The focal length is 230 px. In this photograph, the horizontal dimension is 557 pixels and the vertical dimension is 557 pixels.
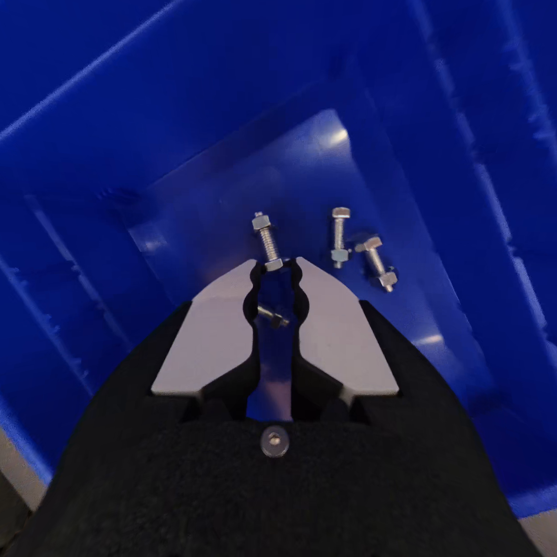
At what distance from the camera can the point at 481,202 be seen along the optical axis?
10.8cm

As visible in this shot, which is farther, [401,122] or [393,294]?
[393,294]

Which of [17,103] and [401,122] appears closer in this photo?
[17,103]

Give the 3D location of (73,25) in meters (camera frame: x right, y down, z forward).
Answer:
(-0.062, -0.076, 0.070)

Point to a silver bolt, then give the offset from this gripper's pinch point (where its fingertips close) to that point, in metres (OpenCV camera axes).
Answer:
[267, 241], offset (-0.005, -0.012, -0.006)

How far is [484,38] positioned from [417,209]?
8.4cm

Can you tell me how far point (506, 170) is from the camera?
9.2 cm

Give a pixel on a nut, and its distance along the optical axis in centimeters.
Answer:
(260, 223), 13.6 centimeters

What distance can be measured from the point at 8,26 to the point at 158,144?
0.07 meters

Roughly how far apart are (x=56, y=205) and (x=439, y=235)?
222mm

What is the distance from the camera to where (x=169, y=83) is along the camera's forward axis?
9.9 centimetres

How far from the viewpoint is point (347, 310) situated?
0.294 ft

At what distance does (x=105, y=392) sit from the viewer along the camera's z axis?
6.2cm

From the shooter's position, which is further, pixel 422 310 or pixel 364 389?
pixel 422 310

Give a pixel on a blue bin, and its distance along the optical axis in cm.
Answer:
[211,120], 13.3 cm

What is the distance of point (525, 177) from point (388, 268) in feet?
0.26

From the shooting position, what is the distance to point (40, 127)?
9.1 centimetres

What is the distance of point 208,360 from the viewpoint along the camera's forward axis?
2.77 inches

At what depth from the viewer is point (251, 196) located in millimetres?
158

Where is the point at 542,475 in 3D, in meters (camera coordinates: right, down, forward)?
(0.151, 0.112, 0.134)
